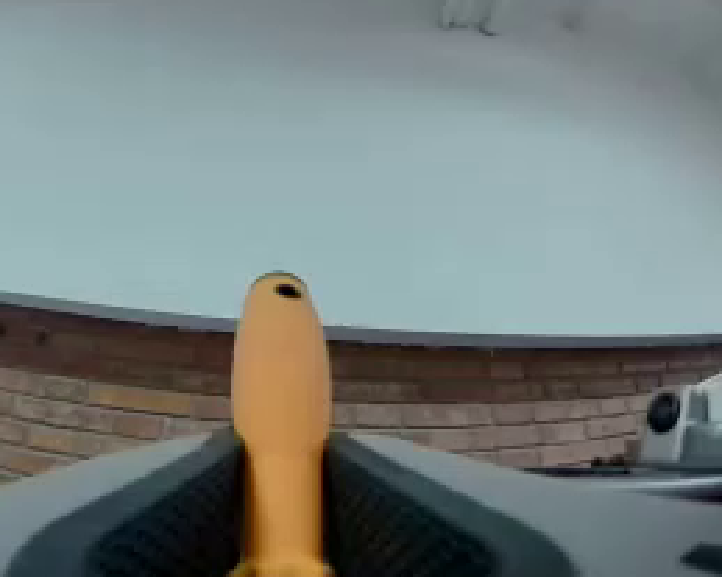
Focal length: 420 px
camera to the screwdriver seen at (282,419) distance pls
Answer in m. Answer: 0.107
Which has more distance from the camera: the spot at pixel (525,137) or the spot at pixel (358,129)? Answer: spot at pixel (525,137)
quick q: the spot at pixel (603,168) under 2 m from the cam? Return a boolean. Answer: True
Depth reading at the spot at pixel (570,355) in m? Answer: 1.233
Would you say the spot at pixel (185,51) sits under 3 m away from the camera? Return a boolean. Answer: True
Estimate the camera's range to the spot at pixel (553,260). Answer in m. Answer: 1.189
